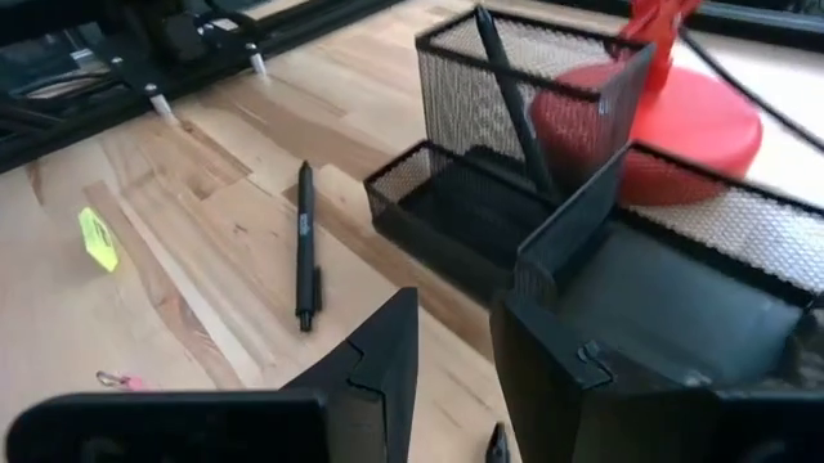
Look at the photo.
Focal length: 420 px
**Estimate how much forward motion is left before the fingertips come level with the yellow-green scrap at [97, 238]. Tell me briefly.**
0.144 m ahead.

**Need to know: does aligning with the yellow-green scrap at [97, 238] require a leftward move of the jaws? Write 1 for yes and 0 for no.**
1

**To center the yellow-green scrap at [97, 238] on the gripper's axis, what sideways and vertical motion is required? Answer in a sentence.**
Shift 0.211 m left and 0.038 m down.

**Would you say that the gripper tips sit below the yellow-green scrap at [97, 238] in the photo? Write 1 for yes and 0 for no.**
1.

